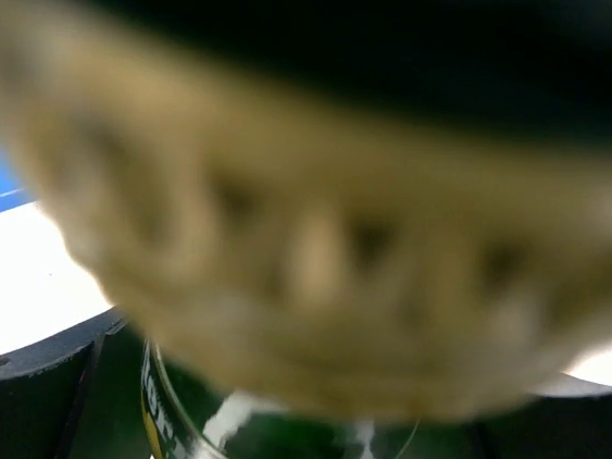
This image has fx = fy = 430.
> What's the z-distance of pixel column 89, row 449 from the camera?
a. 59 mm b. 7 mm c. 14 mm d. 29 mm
d
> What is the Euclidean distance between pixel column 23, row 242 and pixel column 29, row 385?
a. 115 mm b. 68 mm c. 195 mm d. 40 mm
c
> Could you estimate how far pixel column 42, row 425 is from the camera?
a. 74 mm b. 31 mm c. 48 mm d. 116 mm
b
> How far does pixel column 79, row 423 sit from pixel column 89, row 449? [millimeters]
2 mm.
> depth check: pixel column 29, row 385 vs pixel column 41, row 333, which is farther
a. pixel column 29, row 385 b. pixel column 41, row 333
b
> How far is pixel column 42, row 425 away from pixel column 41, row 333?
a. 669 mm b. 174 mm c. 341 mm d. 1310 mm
b
